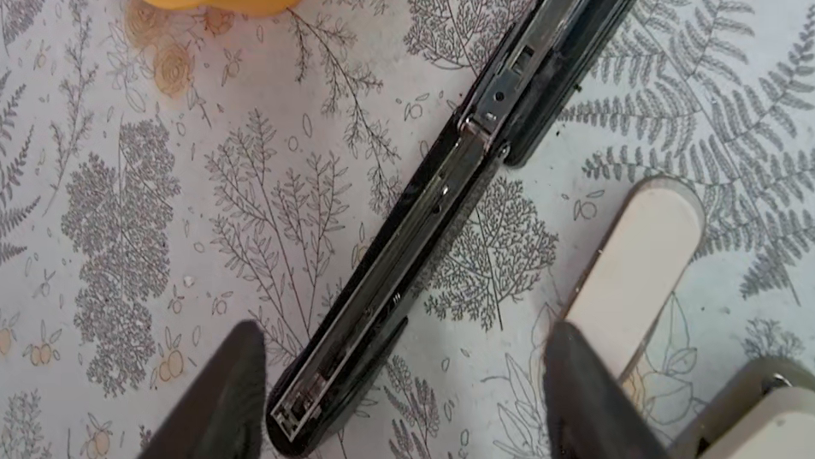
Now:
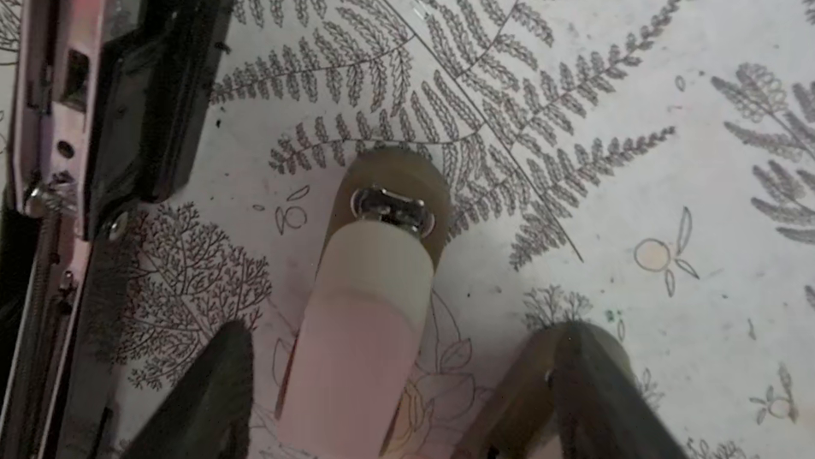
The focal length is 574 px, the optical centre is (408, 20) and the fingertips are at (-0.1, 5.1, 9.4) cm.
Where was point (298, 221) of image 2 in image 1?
[589, 213]
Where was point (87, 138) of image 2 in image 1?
[517, 96]
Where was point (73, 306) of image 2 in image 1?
[442, 211]
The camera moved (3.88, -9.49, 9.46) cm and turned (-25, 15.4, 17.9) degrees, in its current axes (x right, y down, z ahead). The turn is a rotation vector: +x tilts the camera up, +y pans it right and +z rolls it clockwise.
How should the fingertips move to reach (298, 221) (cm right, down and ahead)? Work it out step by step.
Same point in image 1: (589, 213)
Lens distortion: small
Without the rotation = (589, 213) rotated by (25, -15.4, -17.9) degrees = (434, -81)
Parallax in y = -81 - 221 = -302 px
Pixels from centre = -81 - 20 = -101 px
Depth = (focal length · move down - pixels from centre · move ahead) / parallax = (574 · (-9.49) - (-101) · 9.46) / (-302) = (-5447.26 - (-955.46)) / (-302) = -4491.8 / (-302) = 14.9 cm
Right of the camera ≈ -2.8 cm
Down from the camera ≈ 4.8 cm
From the fingertips = (right, down, depth) - fingertips = (-2.8, 4.8, 14.9) - (-0.1, 5.1, 9.4) = (-2.7, -0.3, 5.5) cm
Would closing now pinch that exact spot? no
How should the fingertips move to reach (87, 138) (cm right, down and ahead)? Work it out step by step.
Same point in image 1: (517, 96)
Lens distortion: small
Without the rotation = (517, 96) rotated by (25, -15.4, -17.9) degrees = (341, -171)
Parallax in y = -171 - 138 = -309 px
Pixels from centre = -171 - 20 = -191 px
Depth = (focal length · move down - pixels from centre · move ahead) / parallax = (574 · (-9.49) - (-191) · 9.46) / (-309) = (-5447.26 - (-1806.86)) / (-309) = -3640.4 / (-309) = 11.8 cm
Right of the camera ≈ -6.6 cm
Down from the camera ≈ 2.2 cm
From the fingertips = (right, down, depth) - fingertips = (-6.6, 2.2, 11.8) - (-0.1, 5.1, 9.4) = (-6.5, -2.9, 2.4) cm
Would closing now pinch that exact spot? no
